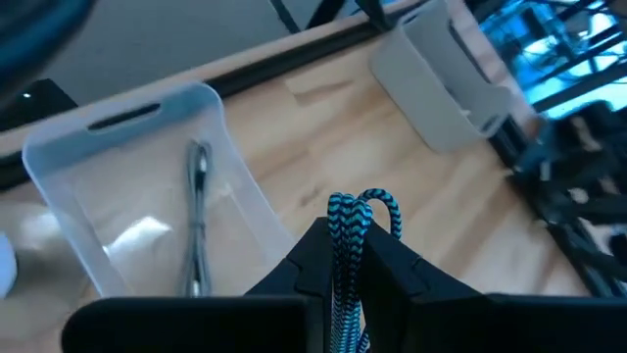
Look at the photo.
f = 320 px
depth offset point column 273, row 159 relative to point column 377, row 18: -9.9 centimetres
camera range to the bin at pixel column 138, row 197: 29.2 centimetres
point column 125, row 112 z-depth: 24.4 centimetres
